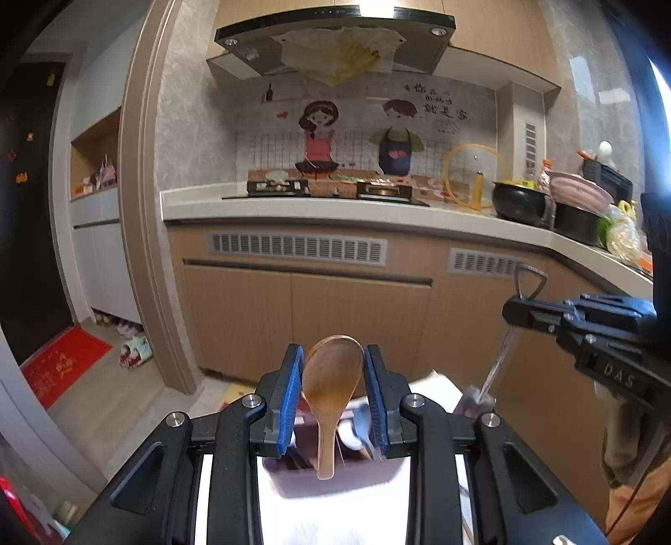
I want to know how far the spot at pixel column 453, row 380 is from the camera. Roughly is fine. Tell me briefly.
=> 35 inches.
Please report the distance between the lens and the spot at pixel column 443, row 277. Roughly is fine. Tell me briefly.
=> Somewhere near 29 inches.
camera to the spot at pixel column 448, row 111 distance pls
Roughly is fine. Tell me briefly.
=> Depth: 39 inches.
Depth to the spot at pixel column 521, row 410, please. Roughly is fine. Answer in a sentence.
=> I'd say 28 inches.
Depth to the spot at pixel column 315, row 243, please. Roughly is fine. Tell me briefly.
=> Maybe 30 inches.
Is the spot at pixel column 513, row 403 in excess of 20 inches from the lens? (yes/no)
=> Yes
